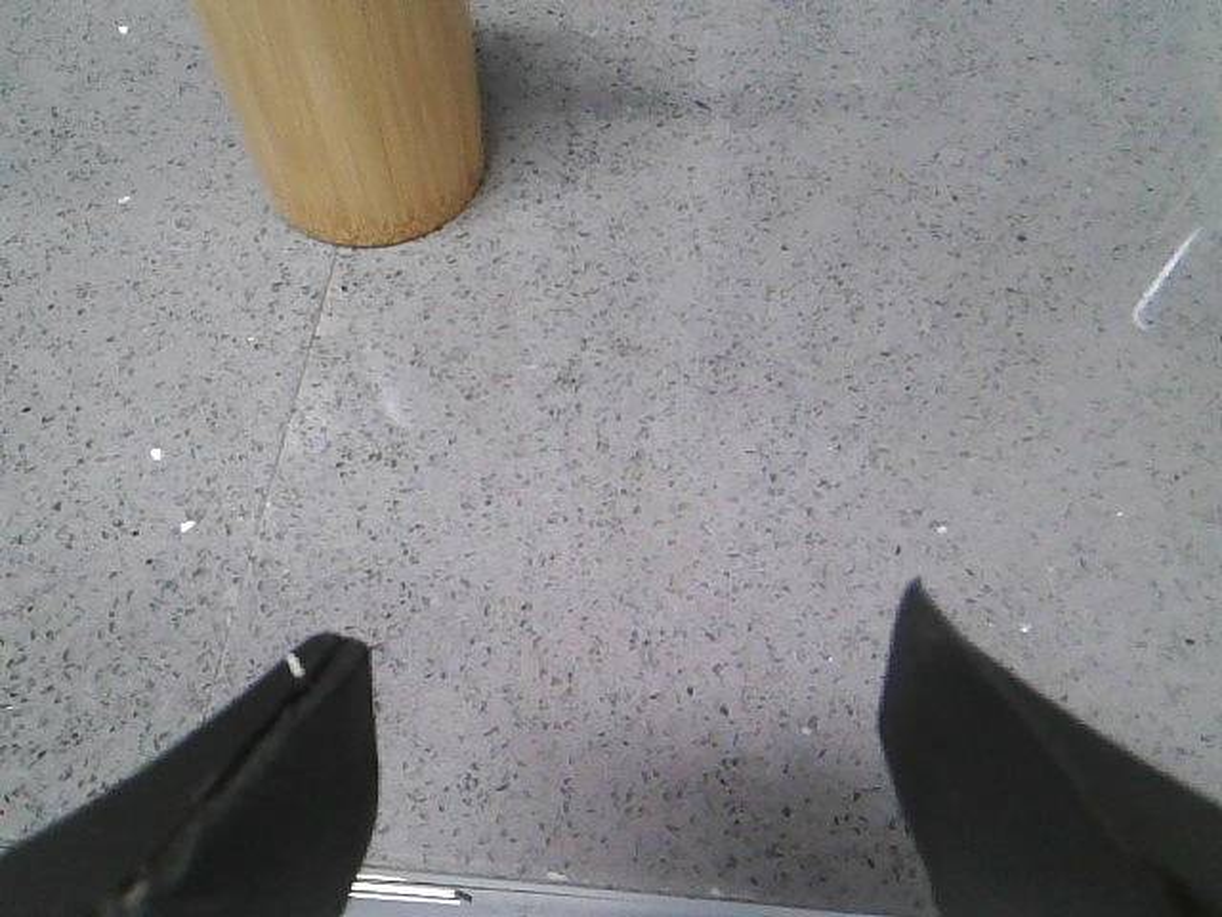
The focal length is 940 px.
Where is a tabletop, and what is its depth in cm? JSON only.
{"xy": [287, 440], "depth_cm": 29.2}
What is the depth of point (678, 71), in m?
0.374
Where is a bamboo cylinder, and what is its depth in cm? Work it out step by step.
Position in the image: (344, 113)
Endpoints: (239, 123), (482, 123)
Apparent span = 482 − 239 = 243 px
True span ≈ 7.7 cm
Distance = focal length × true span / apparent span = 940 × 7.7 / 243 = 29.8 cm
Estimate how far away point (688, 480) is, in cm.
28.6
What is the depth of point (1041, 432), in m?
0.295
